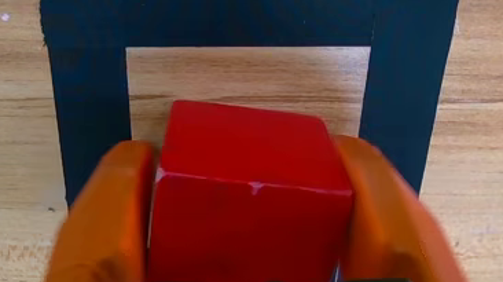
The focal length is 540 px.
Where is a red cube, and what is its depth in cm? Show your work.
Pixel: (253, 193)
Endpoints: (154, 195), (349, 216)
Size in the image = √((349 - 154)² + (216 - 195)²) = 196 px
Real size ≈ 4.0 cm
Distance = focal length · real size / size in the image = 540 · 4.0 / 196 = 11.0 cm
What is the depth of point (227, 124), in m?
0.13
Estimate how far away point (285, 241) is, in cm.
11.3
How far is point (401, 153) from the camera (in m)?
0.15
